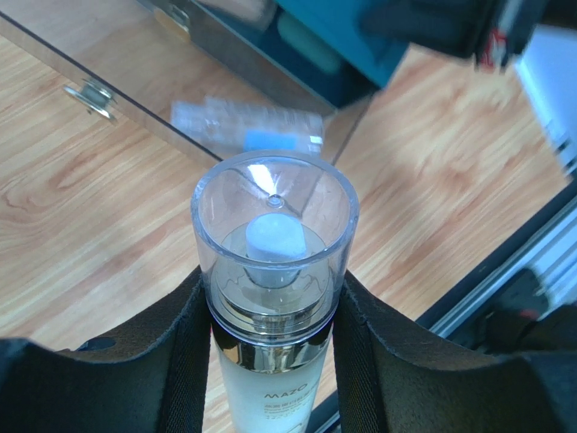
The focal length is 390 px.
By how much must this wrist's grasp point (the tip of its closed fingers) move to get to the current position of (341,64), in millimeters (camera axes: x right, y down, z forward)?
(52, -157, 204)

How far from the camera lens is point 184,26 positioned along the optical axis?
34.3cm

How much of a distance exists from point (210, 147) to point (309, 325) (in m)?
0.214

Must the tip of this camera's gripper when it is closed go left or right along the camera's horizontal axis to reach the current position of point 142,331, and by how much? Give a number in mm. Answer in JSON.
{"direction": "left", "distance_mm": 26}

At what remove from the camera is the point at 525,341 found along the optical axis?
423mm

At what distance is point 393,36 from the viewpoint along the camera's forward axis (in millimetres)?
269

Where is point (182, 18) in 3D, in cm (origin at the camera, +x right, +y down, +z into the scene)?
(-9.4, -17.4, 34.2)

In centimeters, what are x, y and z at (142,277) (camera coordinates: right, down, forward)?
(-14.7, 6.1, 38.6)

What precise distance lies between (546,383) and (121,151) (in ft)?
1.304

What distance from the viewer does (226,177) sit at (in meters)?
0.107

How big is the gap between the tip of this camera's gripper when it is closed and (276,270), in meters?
0.059

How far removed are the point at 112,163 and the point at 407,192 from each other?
33.4cm

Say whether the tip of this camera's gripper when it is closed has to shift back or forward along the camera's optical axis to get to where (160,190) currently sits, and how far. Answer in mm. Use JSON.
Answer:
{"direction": "forward", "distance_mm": 241}

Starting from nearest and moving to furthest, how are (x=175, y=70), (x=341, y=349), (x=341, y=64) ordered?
(x=341, y=349), (x=341, y=64), (x=175, y=70)

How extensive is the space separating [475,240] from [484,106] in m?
0.175

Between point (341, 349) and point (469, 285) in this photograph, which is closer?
point (341, 349)

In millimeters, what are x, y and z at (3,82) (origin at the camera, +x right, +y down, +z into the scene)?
(-258, -121, 344)

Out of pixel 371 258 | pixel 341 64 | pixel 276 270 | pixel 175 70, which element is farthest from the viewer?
pixel 371 258

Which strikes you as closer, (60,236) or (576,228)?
(60,236)

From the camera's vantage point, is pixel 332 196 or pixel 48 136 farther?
pixel 48 136

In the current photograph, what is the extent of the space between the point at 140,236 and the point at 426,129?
35.7 centimetres

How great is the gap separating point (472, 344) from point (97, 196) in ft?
1.563

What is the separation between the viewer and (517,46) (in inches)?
8.54

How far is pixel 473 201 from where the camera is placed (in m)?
0.511

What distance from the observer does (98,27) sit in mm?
367

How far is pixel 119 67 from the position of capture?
1.228ft

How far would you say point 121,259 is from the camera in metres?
0.379
